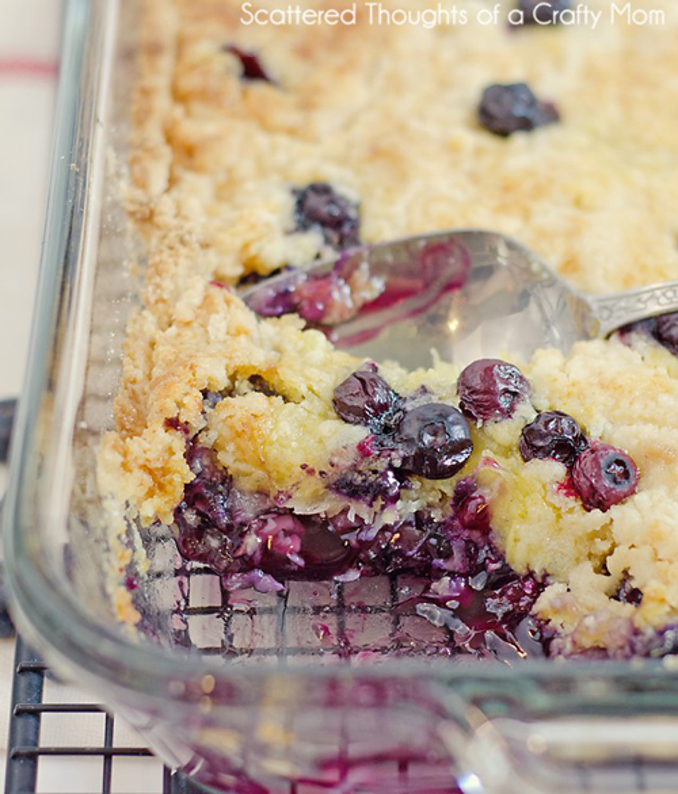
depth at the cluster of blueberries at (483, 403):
278 mm
